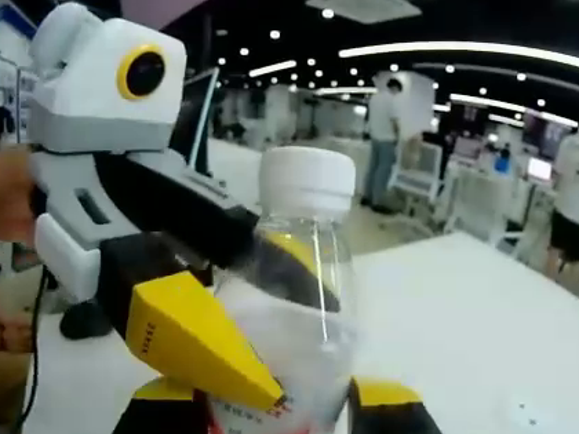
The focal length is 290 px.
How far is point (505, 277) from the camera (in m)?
0.597
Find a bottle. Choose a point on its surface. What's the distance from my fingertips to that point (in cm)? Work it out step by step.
Where the fingertips would meet: pixel (298, 367), depth ~ 12.8 cm
Bottle: pixel (288, 295), depth ~ 8.2 cm
Ahead = object depth - fingertip depth = 8.2 - 12.8 = -4.6 cm
Right of the fingertips ~ -0.7 cm
Down from the fingertips ~ -4.2 cm
Distance = sqrt(ahead**2 + right**2 + down**2) = sqrt((-4.6)**2 + (-0.7)**2 + (-4.2)**2) = 6.3 cm
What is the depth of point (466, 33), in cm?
242.3
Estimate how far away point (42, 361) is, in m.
0.297
